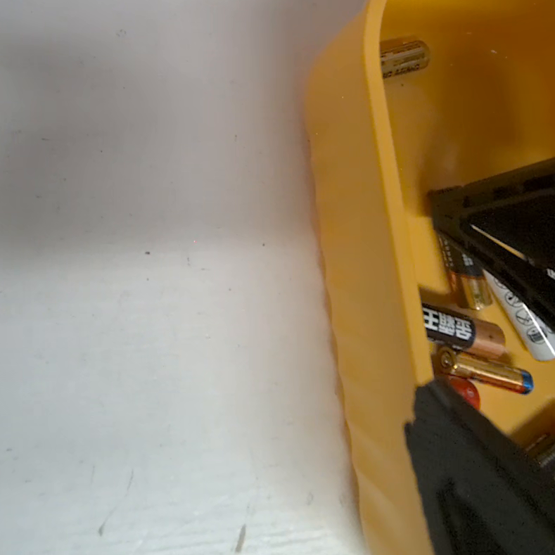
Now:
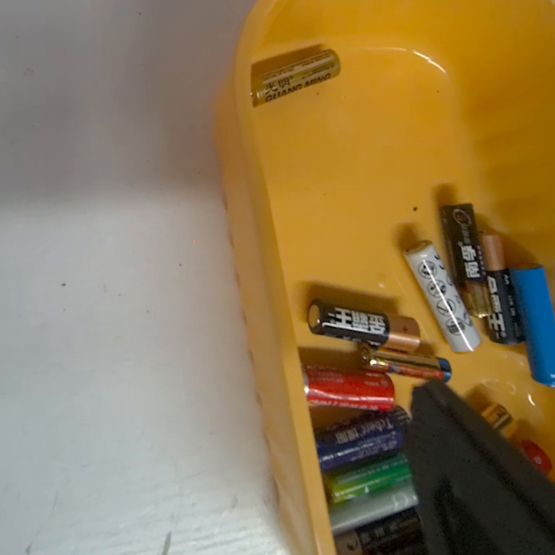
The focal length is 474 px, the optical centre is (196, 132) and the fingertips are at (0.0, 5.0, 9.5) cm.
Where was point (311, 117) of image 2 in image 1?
[402, 107]
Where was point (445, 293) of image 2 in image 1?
[525, 303]
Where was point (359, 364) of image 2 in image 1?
[440, 367]
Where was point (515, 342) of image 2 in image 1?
out of view
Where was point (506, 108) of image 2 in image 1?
out of view
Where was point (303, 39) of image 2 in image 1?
[395, 27]
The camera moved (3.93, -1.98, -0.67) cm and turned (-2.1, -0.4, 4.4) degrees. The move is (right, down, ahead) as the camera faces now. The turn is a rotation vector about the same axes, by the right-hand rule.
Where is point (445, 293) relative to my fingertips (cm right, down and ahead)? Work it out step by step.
Same point in image 1: (525, 303)
Lens distortion: small
With the camera's turn undone = (525, 303) rotated by (2.1, 0.4, -4.4) degrees = (538, 259)
Shift in x = 538 - 445 = 93 px
Pixels from centre = 538 - 196 = 342 px
Depth = (focal length * move right - pixels from centre * move ahead) / shift = (474 * 3.93 - 342 * (-0.67)) / 93 = (1862.82 - (-229.14)) / 93 = 2091.96 / 93 = 22.5 cm
Right of the camera: about 11.9 cm
Down from the camera: about 7.2 cm
From the fingertips = (right, down, depth) - fingertips = (11.9, 7.2, 22.5) - (0.0, 5.0, 9.5) = (11.9, 2.2, 13.0) cm
Between the fingers? no
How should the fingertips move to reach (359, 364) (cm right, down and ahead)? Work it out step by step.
Same point in image 1: (440, 367)
Lens distortion: small
With the camera's turn undone = (440, 367) rotated by (2.1, 0.4, -4.4) degrees = (457, 327)
Shift in x = 457 - 359 = 98 px
Pixels from centre = 457 - 196 = 261 px
Depth = (focal length * move right - pixels from centre * move ahead) / shift = (474 * 3.93 - 261 * (-0.67)) / 98 = (1862.82 - (-174.87)) / 98 = 2037.69 / 98 = 20.8 cm
Right of the camera: about 7.2 cm
Down from the camera: about 9.5 cm
From the fingertips = (right, down, depth) - fingertips = (7.2, 9.5, 20.8) - (0.0, 5.0, 9.5) = (7.2, 4.5, 11.3) cm
Between the fingers? no
